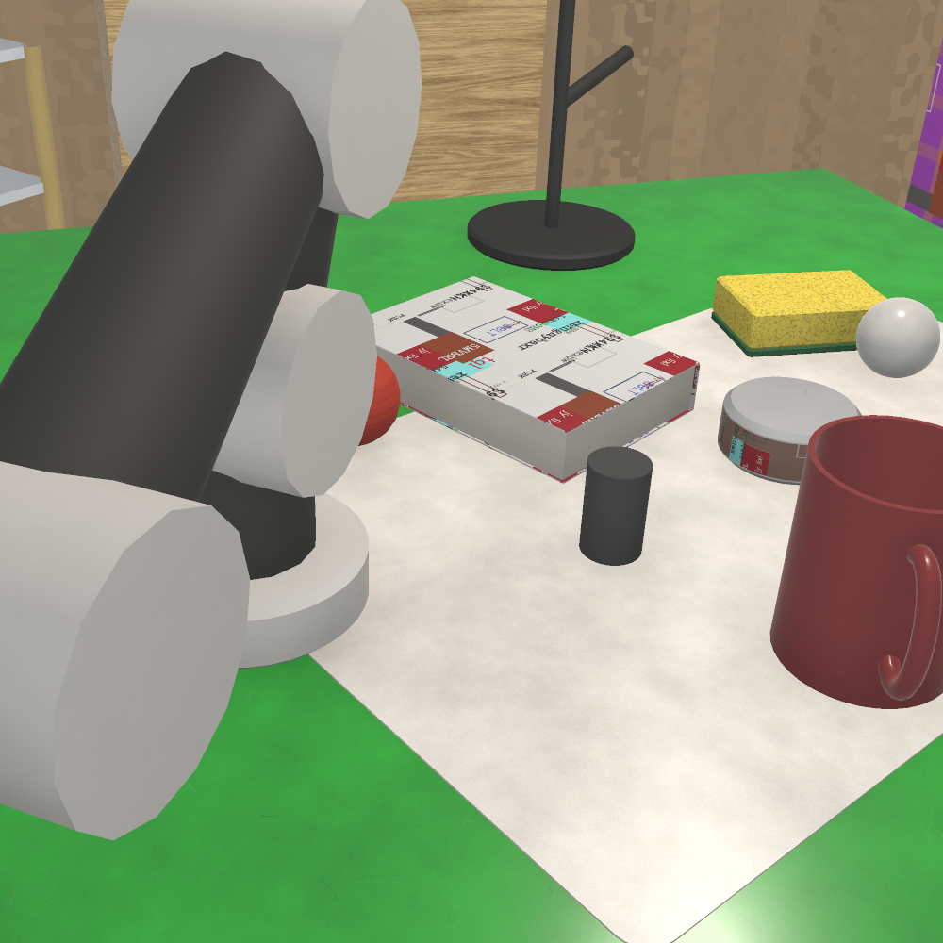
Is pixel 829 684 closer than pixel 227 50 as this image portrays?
No

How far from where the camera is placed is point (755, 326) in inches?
34.93

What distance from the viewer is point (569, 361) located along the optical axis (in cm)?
80.1

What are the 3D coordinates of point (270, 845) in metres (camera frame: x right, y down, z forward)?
(-0.080, 0.149, 0.490)

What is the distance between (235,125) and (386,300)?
1.651 ft

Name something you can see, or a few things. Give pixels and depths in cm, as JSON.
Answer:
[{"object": "mug", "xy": [867, 565], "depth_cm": 53.8}, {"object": "can", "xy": [777, 424], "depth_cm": 73.7}]

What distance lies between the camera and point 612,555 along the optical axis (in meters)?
0.66

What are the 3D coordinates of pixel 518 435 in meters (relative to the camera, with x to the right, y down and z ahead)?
(0.029, -0.022, 0.751)

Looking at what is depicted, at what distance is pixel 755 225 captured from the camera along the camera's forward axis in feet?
3.79

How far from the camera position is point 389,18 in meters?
0.52

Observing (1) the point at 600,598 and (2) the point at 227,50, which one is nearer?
(2) the point at 227,50

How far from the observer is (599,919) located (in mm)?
464

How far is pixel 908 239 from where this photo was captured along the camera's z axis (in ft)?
3.74

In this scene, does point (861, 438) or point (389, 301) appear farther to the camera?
point (389, 301)

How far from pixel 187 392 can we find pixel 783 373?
580 millimetres

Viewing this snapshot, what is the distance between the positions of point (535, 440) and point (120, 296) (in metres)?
0.38

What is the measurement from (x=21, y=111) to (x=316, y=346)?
9.089 feet

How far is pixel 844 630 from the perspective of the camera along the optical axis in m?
0.56
